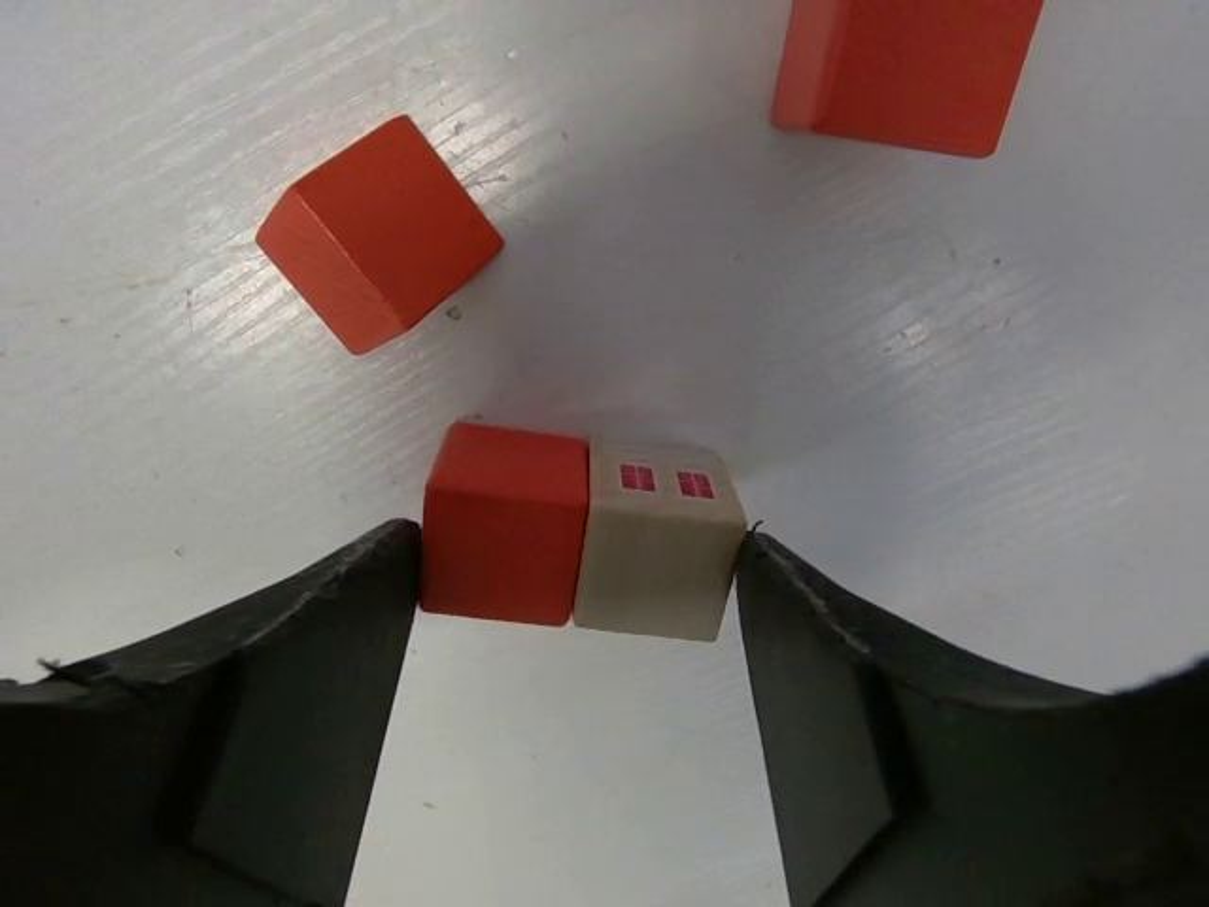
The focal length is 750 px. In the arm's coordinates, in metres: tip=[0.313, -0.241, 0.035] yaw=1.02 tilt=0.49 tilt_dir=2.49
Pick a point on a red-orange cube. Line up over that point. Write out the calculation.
Red-orange cube: pixel (505, 496)
Going straight down, the gripper lands at: (574, 543)
Gap right in the image ≈ -0.013 m
Gap up in the image ≈ 0.015 m
Image right, in the arm's axes = (cos(yaw), sin(yaw)) = (cos(1.02), sin(1.02)) = (0.523, 0.852)
Image up, in the arm's axes = (-sin(yaw), cos(yaw)) = (-0.852, 0.523)
Move = gap right × image right + gap up × image up = -0.013 × (0.523, 0.852) + 0.015 × (-0.852, 0.523) = (-0.020, -0.003) m
New position = tip + move = (0.313, -0.241) + (-0.020, -0.003) = (0.293, -0.244) m
Distance to move = √((-0.020)² + (-0.003)²) = 0.02022 m
Lined up before the move (within 0.02 m)? 0.02022 ≥ 0.02, so no
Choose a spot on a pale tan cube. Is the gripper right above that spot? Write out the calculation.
Pale tan cube: pixel (665, 511)
Going straight down, the gripper lands at: (574, 543)
Gap right in the image ≈ 0.017 m
Gap up in the image ≈ 0.012 m
Image right, in the arm's axes = (cos(yaw), sin(yaw)) = (cos(1.02), sin(1.02)) = (0.523, 0.852)
Image up, in the arm's axes = (-sin(yaw), cos(yaw)) = (-0.852, 0.523)
Move = gap right × image right + gap up × image up = 0.017 × (0.523, 0.852) + 0.012 × (-0.852, 0.523) = (-0.001, 0.021) m
New position = tip + move = (0.313, -0.241) + (-0.001, 0.021) = (0.312, -0.220) m
Distance to move = √((-0.001)² + 0.021²) = 0.021 m
Lined up (within 0.02 m)? 0.021 ≥ 0.02, so no
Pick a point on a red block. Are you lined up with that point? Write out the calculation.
Red block: pixel (913, 74)
Going straight down, the gripper lands at: (574, 543)
Gap right in the image ≈ 0.051 m
Gap up in the image ≈ 0.084 m
Image right, in the arm's axes = (cos(yaw), sin(yaw)) = (cos(1.02), sin(1.02)) = (0.523, 0.852)
Image up, in the arm's axes = (-sin(yaw), cos(yaw)) = (-0.852, 0.523)
Move = gap right × image right + gap up × image up = 0.051 × (0.523, 0.852) + 0.084 × (-0.852, 0.523) = (-0.045, 0.087) m
New position = tip + move = (0.313, -0.241) + (-0.045, 0.087) = (0.268, -0.154) m
Distance to move = √((-0.045)² + 0.087²) = 0.098 m
Lined up (within 0.02 m)? 0.098 ≥ 0.02, so no
